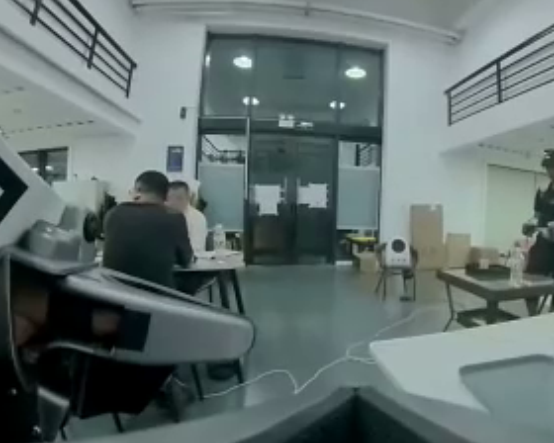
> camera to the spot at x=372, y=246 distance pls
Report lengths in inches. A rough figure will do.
215 inches
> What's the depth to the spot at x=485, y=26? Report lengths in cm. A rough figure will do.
407 centimetres
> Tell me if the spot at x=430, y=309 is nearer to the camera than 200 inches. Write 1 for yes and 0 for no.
1
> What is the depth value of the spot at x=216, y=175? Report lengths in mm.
5786 millimetres
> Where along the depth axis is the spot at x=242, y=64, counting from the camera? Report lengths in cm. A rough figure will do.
573 centimetres
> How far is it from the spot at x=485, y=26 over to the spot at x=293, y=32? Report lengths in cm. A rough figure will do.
363 centimetres
